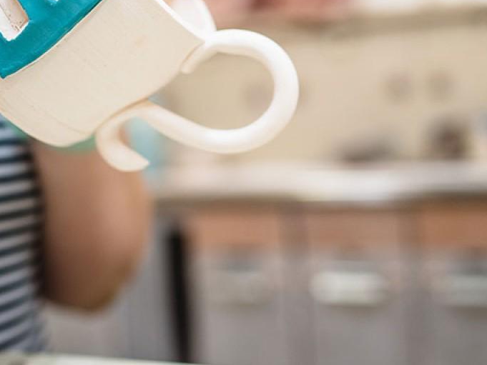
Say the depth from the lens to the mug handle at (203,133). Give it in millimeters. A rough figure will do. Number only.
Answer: 439
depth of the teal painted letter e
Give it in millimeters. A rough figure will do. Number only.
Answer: 400
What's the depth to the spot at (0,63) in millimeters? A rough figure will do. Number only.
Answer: 409
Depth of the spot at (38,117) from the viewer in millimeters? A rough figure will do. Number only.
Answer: 430
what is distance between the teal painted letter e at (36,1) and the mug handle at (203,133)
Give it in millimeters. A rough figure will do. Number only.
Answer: 96
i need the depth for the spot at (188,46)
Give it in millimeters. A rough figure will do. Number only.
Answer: 415
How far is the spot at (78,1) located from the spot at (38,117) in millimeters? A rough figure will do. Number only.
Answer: 63
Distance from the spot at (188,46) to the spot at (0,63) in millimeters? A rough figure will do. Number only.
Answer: 81
